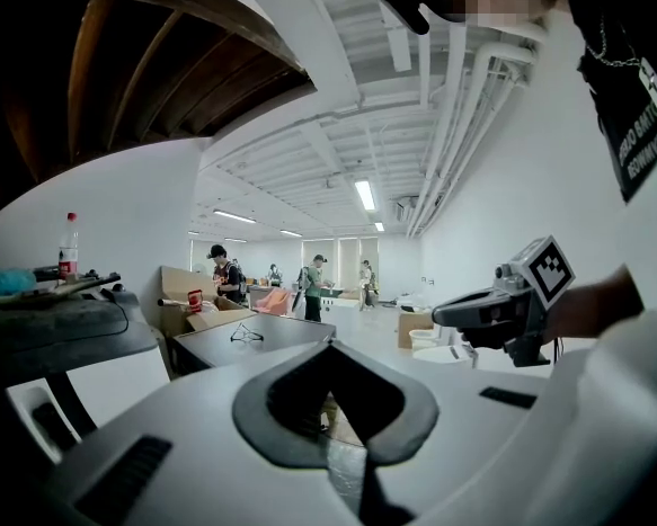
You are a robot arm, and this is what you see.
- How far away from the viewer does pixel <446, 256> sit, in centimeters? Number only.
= 271.3
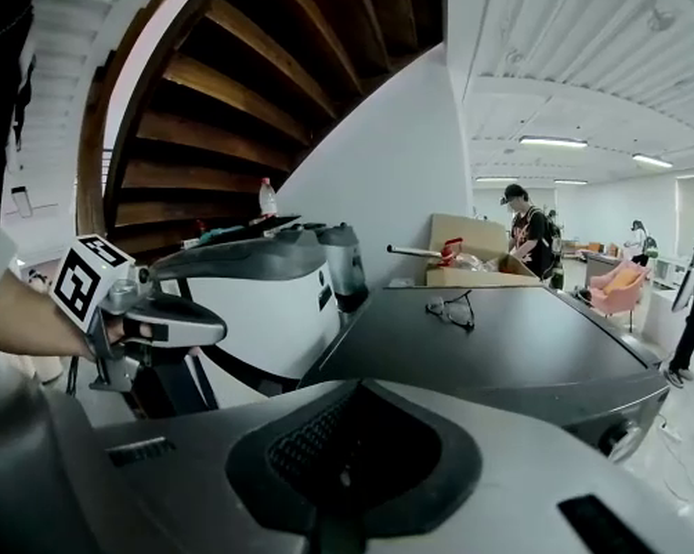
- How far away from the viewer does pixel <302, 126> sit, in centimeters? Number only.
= 135.4
